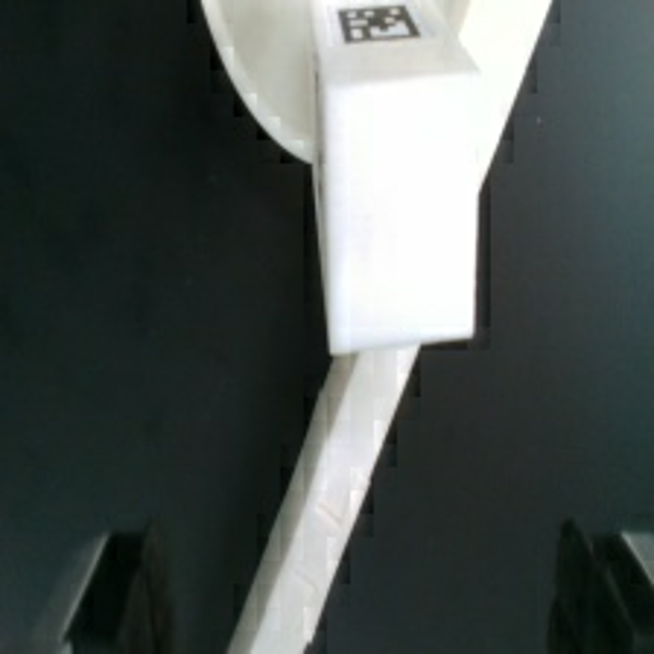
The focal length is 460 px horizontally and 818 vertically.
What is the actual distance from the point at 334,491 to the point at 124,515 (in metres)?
0.10

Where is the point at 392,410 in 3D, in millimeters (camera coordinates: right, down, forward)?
(25, 20, 187)

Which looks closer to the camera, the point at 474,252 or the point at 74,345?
the point at 474,252

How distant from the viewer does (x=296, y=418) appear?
21.4 cm

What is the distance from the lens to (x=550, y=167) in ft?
0.66

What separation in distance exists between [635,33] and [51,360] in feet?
0.85

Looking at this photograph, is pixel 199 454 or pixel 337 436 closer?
pixel 337 436

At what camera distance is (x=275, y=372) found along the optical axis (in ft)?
0.69

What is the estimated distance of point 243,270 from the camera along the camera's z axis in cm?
19.9

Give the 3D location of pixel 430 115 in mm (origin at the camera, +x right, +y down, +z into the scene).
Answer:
(22, -26, 103)

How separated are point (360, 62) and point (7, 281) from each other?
0.541 feet

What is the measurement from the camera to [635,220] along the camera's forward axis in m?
0.21

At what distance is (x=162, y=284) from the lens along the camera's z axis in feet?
0.65

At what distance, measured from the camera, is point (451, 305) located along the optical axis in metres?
0.11

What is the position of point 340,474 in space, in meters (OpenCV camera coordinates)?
(0.003, 0.036, 0.190)

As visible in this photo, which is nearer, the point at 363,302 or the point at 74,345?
the point at 363,302

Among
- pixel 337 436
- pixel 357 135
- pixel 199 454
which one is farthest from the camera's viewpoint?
pixel 199 454

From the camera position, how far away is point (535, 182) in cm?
20.3

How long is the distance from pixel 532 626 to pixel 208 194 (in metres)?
0.21

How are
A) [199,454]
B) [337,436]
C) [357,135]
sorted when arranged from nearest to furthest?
1. [357,135]
2. [337,436]
3. [199,454]

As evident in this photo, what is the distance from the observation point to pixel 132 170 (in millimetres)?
187

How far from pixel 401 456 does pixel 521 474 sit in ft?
0.20
